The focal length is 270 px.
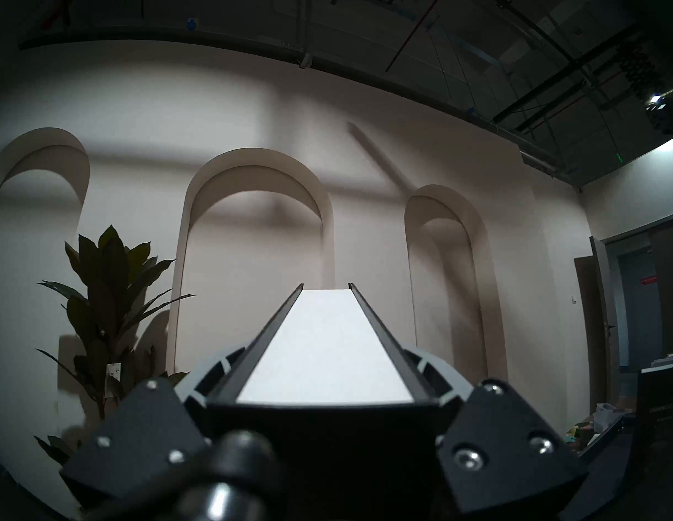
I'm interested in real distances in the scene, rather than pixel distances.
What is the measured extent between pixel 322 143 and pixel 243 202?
61.9 centimetres

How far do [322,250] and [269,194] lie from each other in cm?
48.6

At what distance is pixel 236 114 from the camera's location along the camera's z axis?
1.492 meters

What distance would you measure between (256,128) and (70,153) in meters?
1.127

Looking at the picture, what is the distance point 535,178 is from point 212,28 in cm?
361.2

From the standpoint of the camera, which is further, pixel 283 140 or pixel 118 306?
pixel 283 140

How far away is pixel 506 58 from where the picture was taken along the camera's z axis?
339.0 centimetres

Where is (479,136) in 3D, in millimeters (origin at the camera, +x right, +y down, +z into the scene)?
(1329, -1155, 2351)

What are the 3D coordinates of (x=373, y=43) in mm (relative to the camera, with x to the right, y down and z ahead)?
(509, -2916, 3265)

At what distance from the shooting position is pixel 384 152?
6.027 feet

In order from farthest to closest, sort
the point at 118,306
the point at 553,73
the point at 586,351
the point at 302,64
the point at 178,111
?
the point at 553,73 > the point at 586,351 > the point at 302,64 > the point at 178,111 > the point at 118,306

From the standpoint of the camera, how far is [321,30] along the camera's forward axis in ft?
10.010

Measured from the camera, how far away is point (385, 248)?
1625 millimetres

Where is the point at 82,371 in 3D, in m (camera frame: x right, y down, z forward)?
(-0.988, 0.435, 0.833)

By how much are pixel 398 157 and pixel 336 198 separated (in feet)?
2.093

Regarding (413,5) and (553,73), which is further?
(553,73)

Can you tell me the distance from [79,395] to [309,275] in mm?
1267

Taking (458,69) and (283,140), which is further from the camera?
(458,69)

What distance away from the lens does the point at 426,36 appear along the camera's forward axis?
10.342ft

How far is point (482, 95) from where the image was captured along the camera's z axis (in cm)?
396.5

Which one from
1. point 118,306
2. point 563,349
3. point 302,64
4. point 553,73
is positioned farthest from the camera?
point 553,73

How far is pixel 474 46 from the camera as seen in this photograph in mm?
3250

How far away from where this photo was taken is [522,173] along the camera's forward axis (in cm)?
247.2
